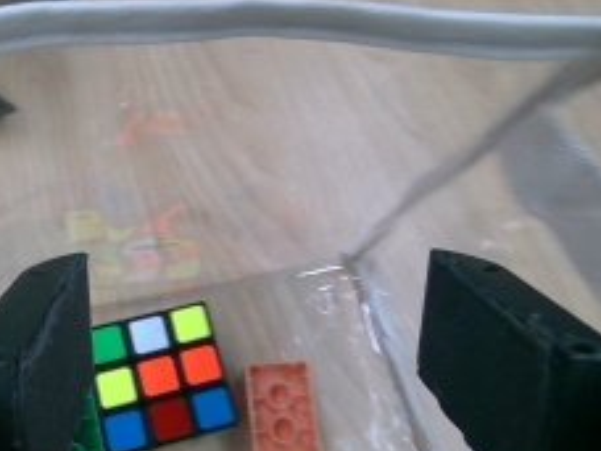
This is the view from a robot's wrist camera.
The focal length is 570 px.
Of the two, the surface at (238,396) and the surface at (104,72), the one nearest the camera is the surface at (238,396).
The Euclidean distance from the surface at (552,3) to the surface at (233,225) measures 11.8 in.
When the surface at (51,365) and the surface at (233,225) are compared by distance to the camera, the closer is the surface at (51,365).
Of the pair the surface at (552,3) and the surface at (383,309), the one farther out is the surface at (552,3).
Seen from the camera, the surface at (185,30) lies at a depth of 5.0 in.
